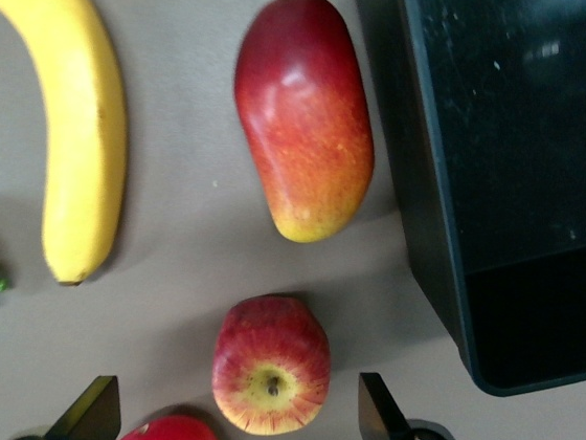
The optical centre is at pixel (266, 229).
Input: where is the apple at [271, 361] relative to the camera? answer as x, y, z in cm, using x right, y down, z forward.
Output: 0.2, 6.6, 20.1
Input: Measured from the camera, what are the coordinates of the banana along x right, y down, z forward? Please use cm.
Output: -10.5, -10.5, 19.7
